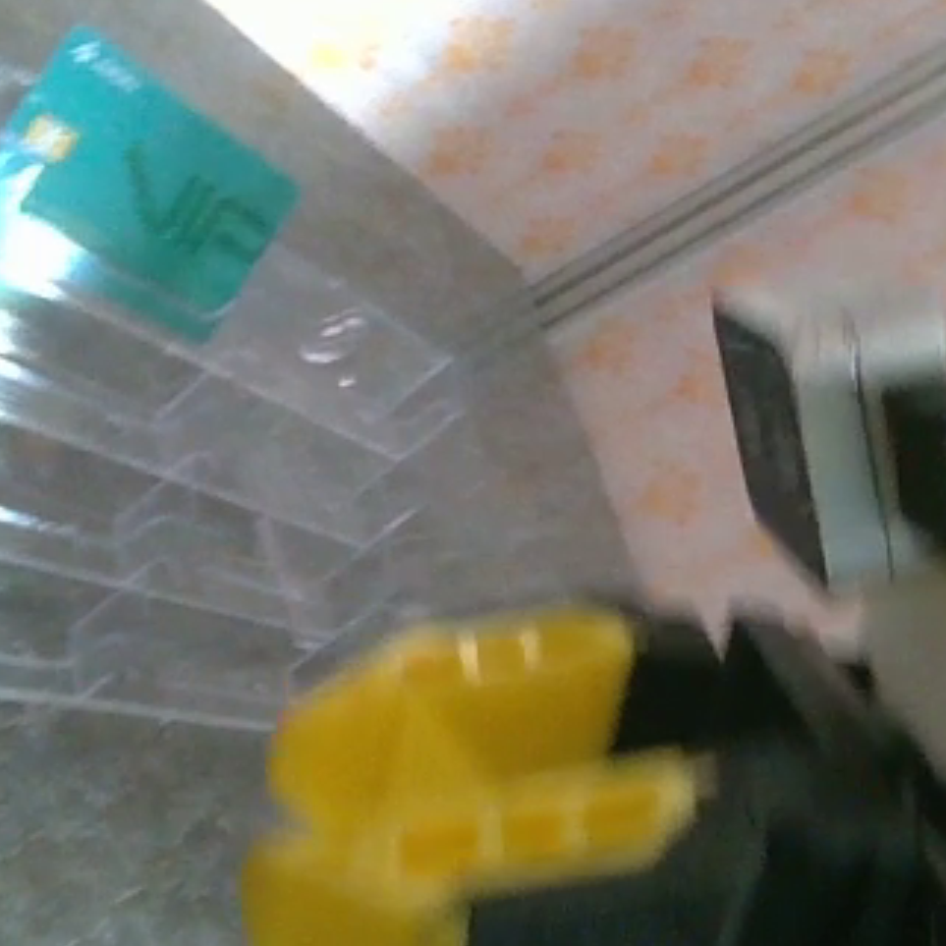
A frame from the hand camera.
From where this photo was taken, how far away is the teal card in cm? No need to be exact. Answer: approx. 30cm
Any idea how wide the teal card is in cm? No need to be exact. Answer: approx. 5cm
